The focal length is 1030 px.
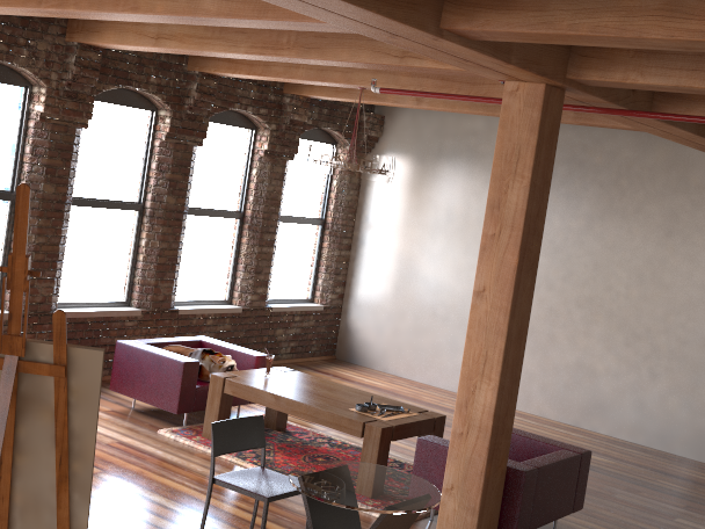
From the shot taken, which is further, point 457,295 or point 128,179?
point 457,295

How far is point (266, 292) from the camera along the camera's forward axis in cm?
1187

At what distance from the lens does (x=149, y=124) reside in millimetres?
10318

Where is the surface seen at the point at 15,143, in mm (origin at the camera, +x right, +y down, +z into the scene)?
(-2969, -1074, 9175)

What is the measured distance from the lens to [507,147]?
6446mm

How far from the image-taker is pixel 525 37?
16.1 feet

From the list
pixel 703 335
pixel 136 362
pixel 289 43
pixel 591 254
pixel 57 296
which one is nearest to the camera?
pixel 289 43

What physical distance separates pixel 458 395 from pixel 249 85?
215 inches

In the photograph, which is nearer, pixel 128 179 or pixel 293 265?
pixel 128 179

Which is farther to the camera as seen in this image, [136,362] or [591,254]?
[591,254]

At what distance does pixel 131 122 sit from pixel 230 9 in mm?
4503

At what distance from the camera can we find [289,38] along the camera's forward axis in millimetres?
7550

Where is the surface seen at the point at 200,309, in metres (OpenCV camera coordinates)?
(-1.62, 0.47, 11.07)

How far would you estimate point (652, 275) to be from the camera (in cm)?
1065

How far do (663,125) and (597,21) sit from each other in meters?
3.61

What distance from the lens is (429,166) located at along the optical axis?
1234cm

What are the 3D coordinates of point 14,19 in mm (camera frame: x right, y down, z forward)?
(-2833, -2060, 8671)

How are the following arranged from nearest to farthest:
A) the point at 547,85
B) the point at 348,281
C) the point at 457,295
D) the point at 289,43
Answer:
the point at 547,85
the point at 289,43
the point at 457,295
the point at 348,281

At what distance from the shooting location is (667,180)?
1057 cm

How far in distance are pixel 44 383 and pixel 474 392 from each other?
3.30m

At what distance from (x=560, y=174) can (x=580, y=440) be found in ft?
9.52

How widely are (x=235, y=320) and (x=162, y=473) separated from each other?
161 inches

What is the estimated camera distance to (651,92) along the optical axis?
24.1 ft
